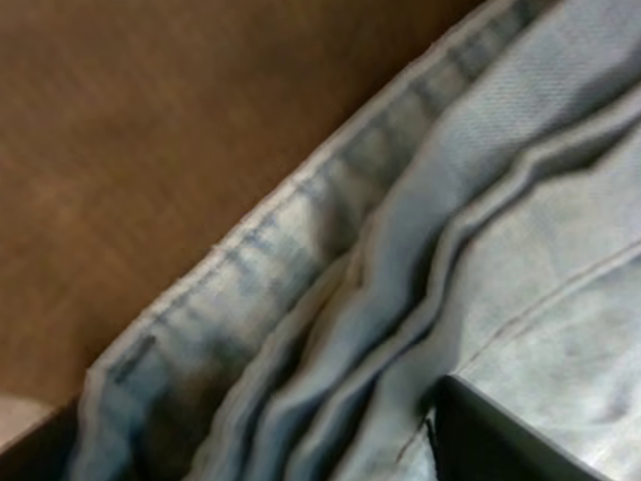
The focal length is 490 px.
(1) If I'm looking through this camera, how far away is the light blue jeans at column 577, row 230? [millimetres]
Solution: 110 mm.
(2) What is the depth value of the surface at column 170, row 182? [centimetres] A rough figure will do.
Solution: 8 cm.
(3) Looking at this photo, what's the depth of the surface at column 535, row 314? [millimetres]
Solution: 115 mm.
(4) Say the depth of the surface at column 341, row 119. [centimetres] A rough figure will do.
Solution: 9 cm.
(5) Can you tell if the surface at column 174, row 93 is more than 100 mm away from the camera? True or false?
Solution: False.
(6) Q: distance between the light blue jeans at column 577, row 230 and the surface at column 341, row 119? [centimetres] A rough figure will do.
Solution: 6 cm.
